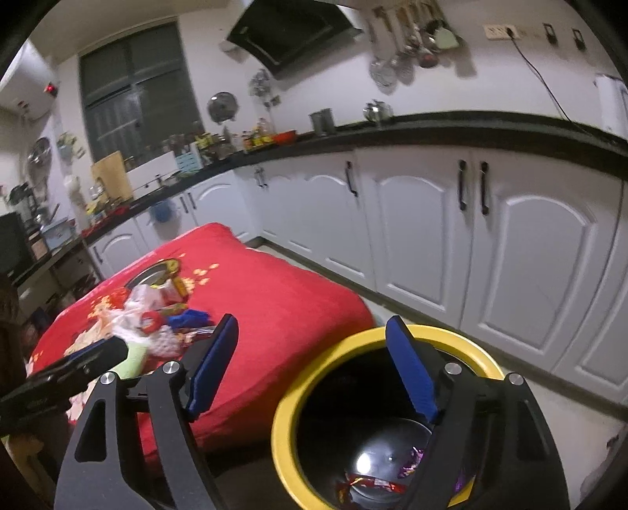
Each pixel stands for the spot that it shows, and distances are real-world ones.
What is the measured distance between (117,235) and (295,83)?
1694 mm

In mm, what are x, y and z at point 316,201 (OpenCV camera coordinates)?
(16, -247, 1038)

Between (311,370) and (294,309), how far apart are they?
0.277 feet

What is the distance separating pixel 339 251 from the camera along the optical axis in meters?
1.085

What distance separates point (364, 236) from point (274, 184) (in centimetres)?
64.4

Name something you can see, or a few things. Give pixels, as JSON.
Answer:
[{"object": "red wrapper", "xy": [369, 485]}, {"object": "purple wrapper", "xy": [412, 462]}]

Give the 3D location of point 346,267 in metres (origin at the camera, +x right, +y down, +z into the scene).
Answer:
(0.157, 0.046, 1.112)

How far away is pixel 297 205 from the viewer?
1.193m

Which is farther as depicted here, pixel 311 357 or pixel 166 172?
pixel 166 172

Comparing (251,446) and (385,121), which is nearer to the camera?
(251,446)

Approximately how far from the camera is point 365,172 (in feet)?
2.383

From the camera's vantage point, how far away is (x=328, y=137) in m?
0.766

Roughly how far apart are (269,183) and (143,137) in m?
1.550

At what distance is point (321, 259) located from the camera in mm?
1267

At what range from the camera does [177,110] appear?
5.619 ft

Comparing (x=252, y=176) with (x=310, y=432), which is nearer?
(x=310, y=432)

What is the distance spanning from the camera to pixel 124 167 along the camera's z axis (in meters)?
1.582

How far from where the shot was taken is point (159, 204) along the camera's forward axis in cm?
137.2
